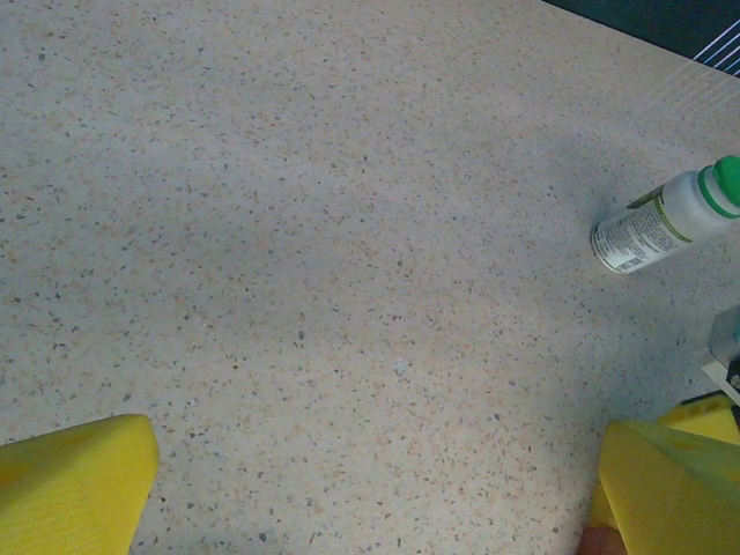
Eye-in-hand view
Query: Figure out whether the bottle lies left or right of the hand.
Result: Right.
Query: Would moving the gripper 12 centimeters in its pointing direction leave it still before the bottle?
Result: Yes.
